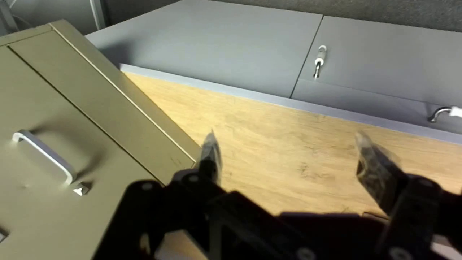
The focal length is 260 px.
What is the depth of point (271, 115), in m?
0.469
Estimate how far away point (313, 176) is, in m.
0.513
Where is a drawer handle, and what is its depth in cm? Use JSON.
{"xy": [23, 134], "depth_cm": 34.8}
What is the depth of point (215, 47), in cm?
71.8
